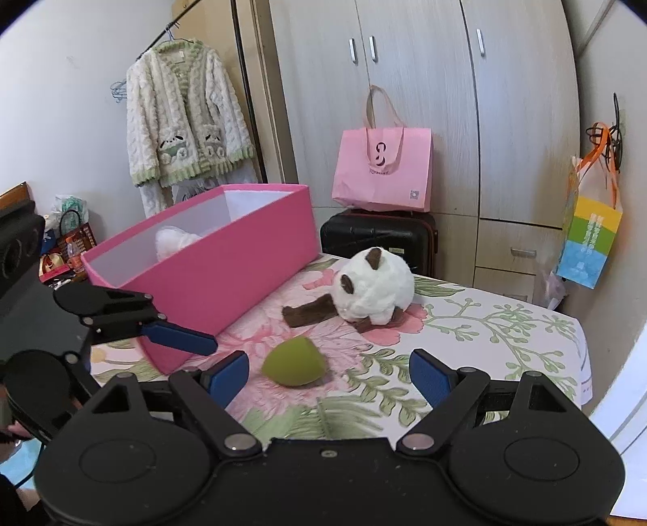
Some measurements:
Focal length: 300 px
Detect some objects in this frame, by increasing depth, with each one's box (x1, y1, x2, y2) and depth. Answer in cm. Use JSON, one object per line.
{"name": "green plush toy", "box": [262, 337, 327, 387], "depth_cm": 23.9}
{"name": "white plush toy", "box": [331, 247, 414, 325], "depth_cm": 26.7}
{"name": "pink box", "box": [82, 184, 319, 374], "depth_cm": 33.7}
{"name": "wooden wardrobe", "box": [269, 0, 579, 301], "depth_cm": 64.7}
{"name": "black suitcase", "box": [320, 209, 438, 277], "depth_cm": 84.2}
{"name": "pink shopping bag", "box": [332, 85, 433, 212], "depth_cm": 85.4}
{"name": "white fluffy cardigan", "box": [127, 40, 254, 187], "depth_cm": 100.1}
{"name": "brown woven basket", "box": [57, 209, 97, 263], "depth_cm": 111.2}

